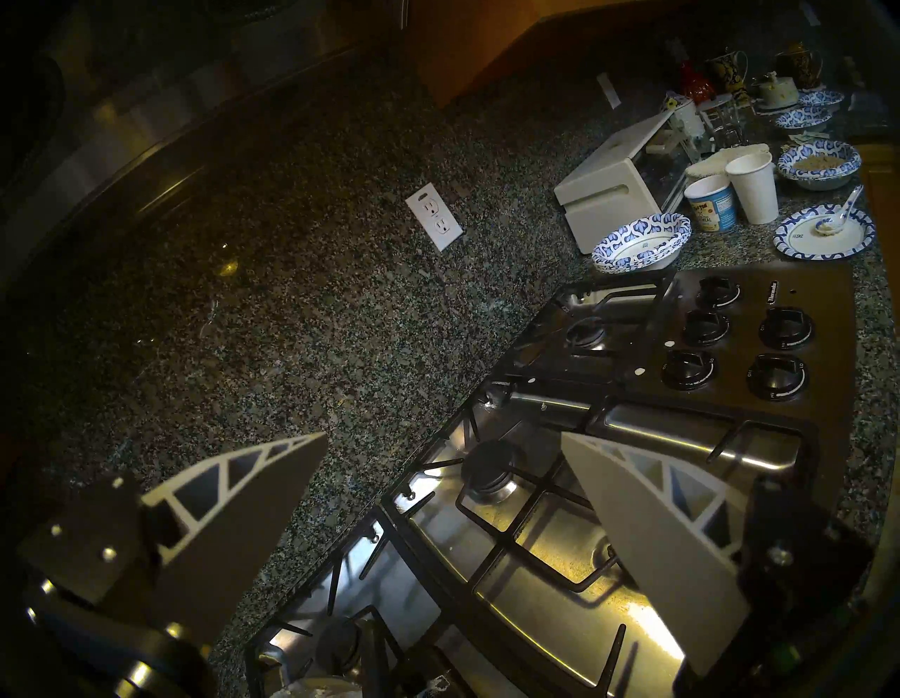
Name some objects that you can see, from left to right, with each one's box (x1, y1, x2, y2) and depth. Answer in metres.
1. stainless steel gas stove: [247, 264, 855, 697], 0.362 m
2. white electrical outlet: [405, 183, 462, 251], 0.624 m
3. white bread box: [554, 111, 692, 254], 0.651 m
4. blue patterned bowl: [592, 213, 692, 273], 0.650 m
5. red bottle: [680, 61, 716, 104], 1.027 m
6. white paper cup: [684, 174, 736, 232], 0.540 m
7. brown patterned pitcher: [706, 51, 750, 107], 0.940 m
8. white paper cup: [726, 152, 778, 224], 0.455 m

